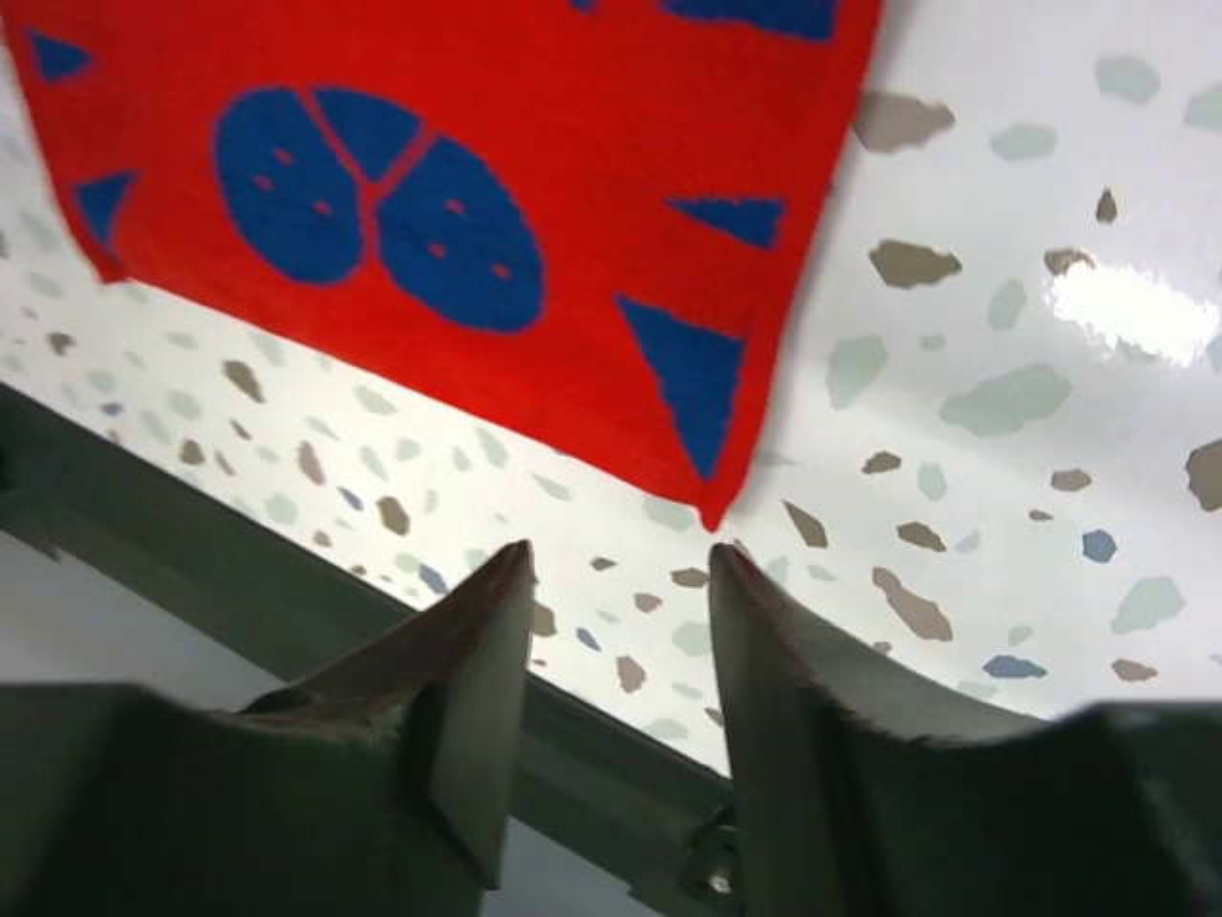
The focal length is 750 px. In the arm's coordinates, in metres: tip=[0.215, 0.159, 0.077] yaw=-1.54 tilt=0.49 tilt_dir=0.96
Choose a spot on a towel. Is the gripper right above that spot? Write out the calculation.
Towel: pixel (537, 211)
Spot straight below the gripper: (721, 407)
Gap right in the image ≈ -0.053 m
Gap up in the image ≈ 0.047 m
Image right, in the arm's axes = (cos(yaw), sin(yaw)) = (cos(-1.54), sin(-1.54)) = (0.031, -1.000)
Image up, in the arm's axes = (-sin(yaw), cos(yaw)) = (1.000, 0.031)
Move = gap right * image right + gap up * image up = -0.053 * (0.031, -1.000) + 0.047 * (1.000, 0.031) = (0.045, 0.054) m
New position = tip + move = (0.215, 0.159) + (0.045, 0.054) = (0.260, 0.213) m
Distance to move = sqrt(0.045^2 + 0.054^2) = 0.070 m
Lined up (within 0.02 m)? 0.070 >= 0.02, so no
